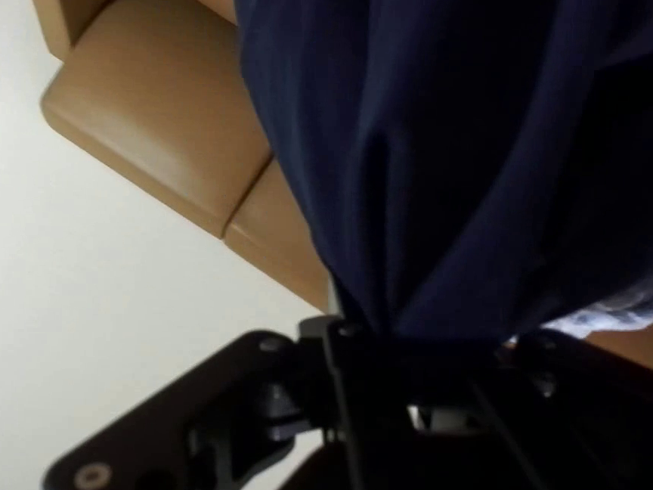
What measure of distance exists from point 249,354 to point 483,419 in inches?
1.84

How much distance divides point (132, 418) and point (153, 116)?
4.594 feet

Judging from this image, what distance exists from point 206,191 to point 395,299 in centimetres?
134.5

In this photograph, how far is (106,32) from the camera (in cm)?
137.6

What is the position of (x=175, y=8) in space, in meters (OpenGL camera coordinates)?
(-0.401, 0.626, -1.449)

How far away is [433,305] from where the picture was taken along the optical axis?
0.389 feet

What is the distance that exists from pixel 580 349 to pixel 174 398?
86 mm

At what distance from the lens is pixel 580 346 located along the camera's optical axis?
0.126 metres

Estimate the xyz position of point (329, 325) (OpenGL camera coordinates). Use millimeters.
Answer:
(0, -19, -133)

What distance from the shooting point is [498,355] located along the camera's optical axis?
0.124 m

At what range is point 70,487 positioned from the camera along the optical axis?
0.077m

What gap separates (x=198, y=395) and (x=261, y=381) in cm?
1.4

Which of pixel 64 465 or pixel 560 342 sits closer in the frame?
pixel 64 465

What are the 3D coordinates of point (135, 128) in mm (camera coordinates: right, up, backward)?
(-489, 297, -1382)

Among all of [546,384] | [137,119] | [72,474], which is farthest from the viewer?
[137,119]

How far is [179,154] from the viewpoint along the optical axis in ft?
4.592

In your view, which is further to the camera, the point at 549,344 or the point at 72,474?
the point at 549,344

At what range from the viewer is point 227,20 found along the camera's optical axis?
1.477 m

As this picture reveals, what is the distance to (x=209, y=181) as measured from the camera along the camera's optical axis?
1416 mm

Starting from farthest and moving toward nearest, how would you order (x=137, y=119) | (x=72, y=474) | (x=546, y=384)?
1. (x=137, y=119)
2. (x=546, y=384)
3. (x=72, y=474)

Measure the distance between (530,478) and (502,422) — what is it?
1.2cm

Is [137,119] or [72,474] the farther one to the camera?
[137,119]

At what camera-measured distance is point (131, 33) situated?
4.563 ft
